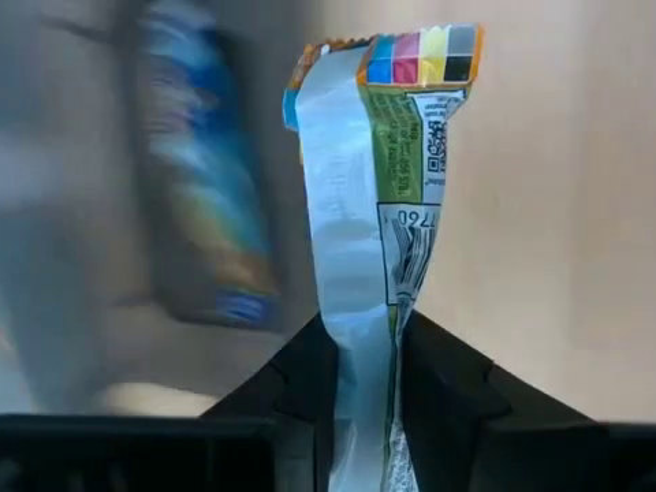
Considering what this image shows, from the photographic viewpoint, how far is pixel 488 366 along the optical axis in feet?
0.243

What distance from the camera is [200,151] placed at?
0.217 meters

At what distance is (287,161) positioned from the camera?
20.0 centimetres

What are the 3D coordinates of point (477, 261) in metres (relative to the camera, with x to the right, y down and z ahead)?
(0.060, 0.006, 0.180)

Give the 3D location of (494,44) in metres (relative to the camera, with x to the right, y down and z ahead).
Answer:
(0.059, -0.072, 0.161)

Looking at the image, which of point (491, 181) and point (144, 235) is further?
point (144, 235)

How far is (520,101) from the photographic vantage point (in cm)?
16.2

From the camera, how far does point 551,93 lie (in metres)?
0.158

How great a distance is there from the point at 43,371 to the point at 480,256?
1.007 ft

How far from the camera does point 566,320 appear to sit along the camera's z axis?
173 millimetres

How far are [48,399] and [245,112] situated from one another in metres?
0.265

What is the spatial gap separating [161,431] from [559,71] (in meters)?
0.170

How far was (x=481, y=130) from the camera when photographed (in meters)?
0.169

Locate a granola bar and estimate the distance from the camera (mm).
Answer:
(392, 205), 83 mm

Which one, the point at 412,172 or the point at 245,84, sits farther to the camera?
the point at 245,84

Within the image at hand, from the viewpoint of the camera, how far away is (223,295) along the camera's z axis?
231 millimetres

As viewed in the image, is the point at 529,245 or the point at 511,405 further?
the point at 529,245

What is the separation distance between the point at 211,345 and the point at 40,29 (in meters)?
0.202
